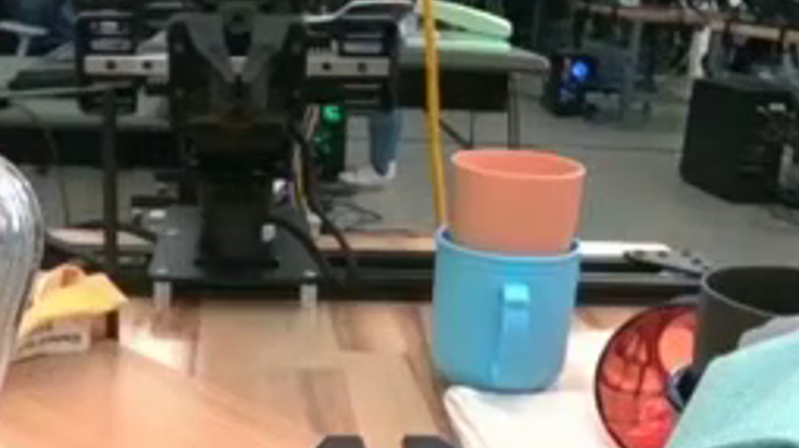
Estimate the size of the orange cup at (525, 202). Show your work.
Real size ≈ 7.5 cm
Edge pixels: (454, 196), (582, 208)
Size in the image = √((582 − 454)² + (208 − 196)²) = 129 px
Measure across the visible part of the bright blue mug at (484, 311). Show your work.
Real size ≈ 7.9 cm
Edge pixels: (435, 306), (569, 322)
Size in the image = √((569 − 435)² + (322 − 306)²) = 135 px
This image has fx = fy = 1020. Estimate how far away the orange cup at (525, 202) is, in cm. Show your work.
Depth = focal length × real size ÷ size in the image = 1020 × 7.5 ÷ 129 = 59.3 cm
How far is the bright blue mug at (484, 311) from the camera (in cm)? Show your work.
Depth = focal length × real size ÷ size in the image = 1020 × 7.9 ÷ 135 = 59.7 cm
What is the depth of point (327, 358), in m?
0.642
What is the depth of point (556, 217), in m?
0.580
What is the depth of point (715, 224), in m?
4.735
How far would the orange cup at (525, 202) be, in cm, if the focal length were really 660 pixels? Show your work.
Depth = focal length × real size ÷ size in the image = 660 × 7.5 ÷ 129 = 38.4 cm
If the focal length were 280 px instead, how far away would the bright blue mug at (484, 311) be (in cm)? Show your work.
Depth = focal length × real size ÷ size in the image = 280 × 7.9 ÷ 135 = 16.4 cm
